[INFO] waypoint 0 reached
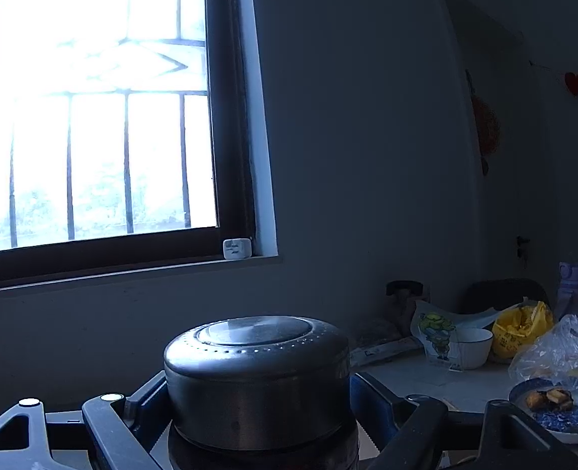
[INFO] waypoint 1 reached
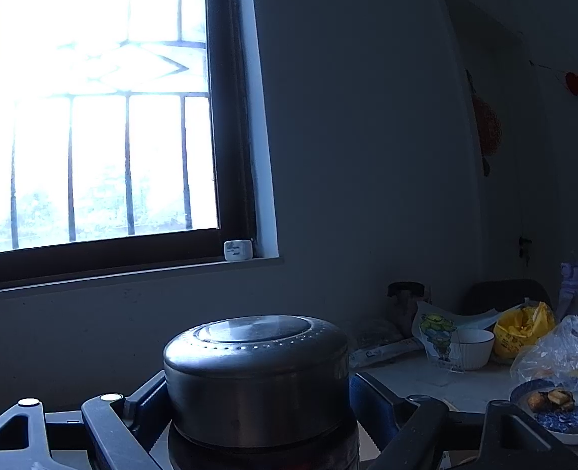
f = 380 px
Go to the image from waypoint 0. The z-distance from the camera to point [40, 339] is 55 centimetres.
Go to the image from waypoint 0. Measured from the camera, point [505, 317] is 65 centimetres away.
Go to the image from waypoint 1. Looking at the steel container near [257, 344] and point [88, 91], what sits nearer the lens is the steel container near [257, 344].
